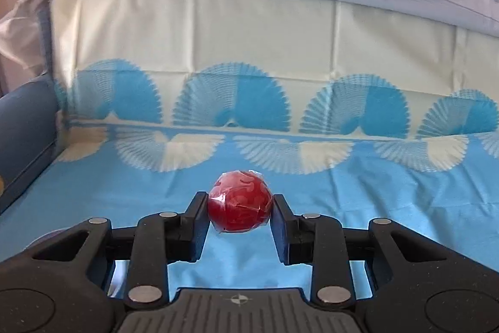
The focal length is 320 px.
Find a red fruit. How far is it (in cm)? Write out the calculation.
Position in the image: (239, 203)
Opposite edges: (239, 171), (239, 231)
Size in pixels = 231 - 171 = 60 px
Actual size ≈ 2.6 cm
Depth = focal length * actual size / size in pixels = 320 * 2.6 / 60 = 13.9 cm
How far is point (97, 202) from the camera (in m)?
0.562
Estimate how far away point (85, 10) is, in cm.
70.0
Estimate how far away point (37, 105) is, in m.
0.679
